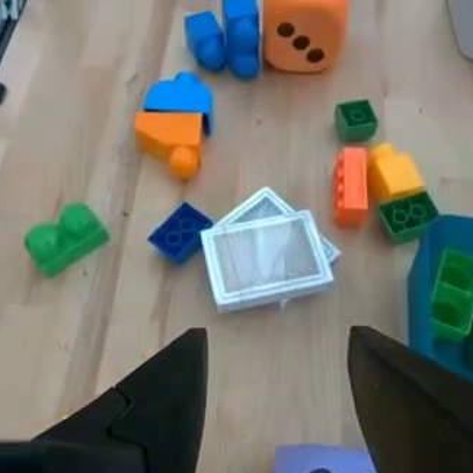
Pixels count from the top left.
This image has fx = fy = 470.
Query: Seen from the camera, which direction should I sweep my arm to get from the orange die at 304,34 over to the bright green brick at 66,237: left or right?
(1) right
(2) left
Result: (2)
Query: If y counts upward from the bottom of the image, does min(y of the orange die at 304,34, y of the dark blue brick at 181,230) equal the y of the orange die at 304,34?
(1) no
(2) yes
Result: (1)
Query: Would pushing the orange die at 304,34 away from the dark blue brick at 181,230 send it rightward in this image?
(1) yes
(2) no
Result: (1)
Query: After rotating this photo by 180 degrees, is the dark blue brick at 181,230 to the left or right of the bright green brick at 66,237?
(1) right
(2) left
Result: (2)
